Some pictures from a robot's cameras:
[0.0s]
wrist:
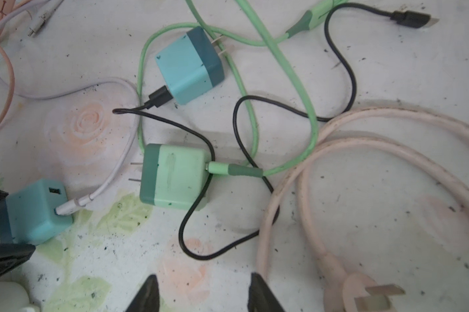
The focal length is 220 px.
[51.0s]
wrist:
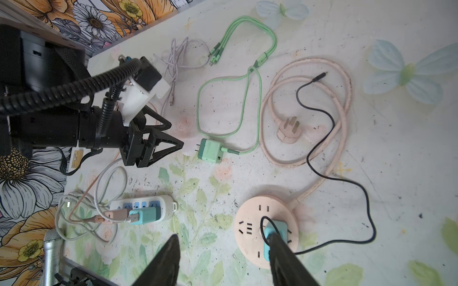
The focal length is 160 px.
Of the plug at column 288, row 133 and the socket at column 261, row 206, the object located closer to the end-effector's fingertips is the socket.
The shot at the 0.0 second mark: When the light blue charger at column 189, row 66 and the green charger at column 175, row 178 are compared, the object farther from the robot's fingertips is the light blue charger.
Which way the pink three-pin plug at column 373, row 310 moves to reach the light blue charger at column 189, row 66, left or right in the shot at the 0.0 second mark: left.
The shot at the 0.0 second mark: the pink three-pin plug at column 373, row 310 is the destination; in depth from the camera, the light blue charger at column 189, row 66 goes closer
